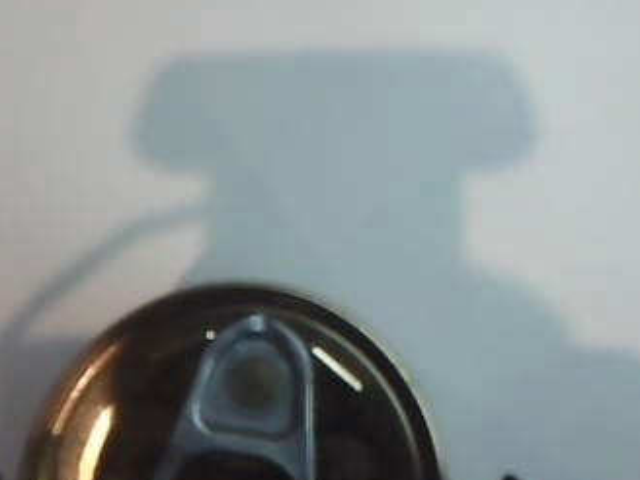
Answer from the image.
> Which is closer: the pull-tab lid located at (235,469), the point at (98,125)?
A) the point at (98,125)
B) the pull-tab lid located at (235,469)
B
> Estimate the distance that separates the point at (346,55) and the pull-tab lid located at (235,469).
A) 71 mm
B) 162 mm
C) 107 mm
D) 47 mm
C
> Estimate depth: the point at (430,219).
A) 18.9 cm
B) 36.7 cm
A
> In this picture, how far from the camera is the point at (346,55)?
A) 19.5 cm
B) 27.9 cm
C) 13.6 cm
A
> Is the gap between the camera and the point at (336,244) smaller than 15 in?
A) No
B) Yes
B
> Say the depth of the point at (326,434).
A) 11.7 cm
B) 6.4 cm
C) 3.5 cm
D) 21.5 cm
A
